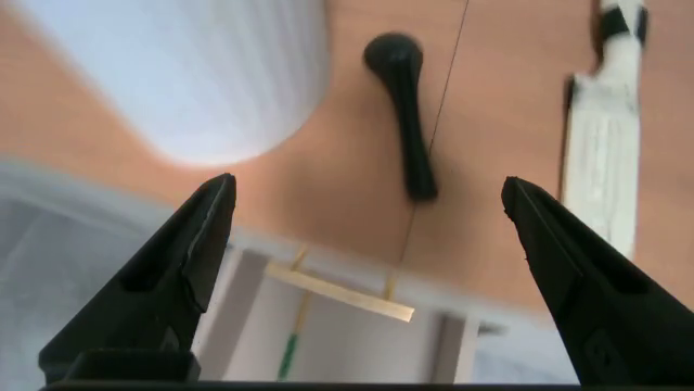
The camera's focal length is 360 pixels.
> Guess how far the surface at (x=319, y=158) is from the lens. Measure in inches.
9.8 inches
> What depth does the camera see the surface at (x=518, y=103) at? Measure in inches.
10.8 inches
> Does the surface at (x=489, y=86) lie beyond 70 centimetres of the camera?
no
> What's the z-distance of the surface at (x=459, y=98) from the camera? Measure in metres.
0.273 metres
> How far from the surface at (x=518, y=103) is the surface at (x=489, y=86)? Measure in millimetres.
26 millimetres
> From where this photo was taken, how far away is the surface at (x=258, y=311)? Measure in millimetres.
573 millimetres
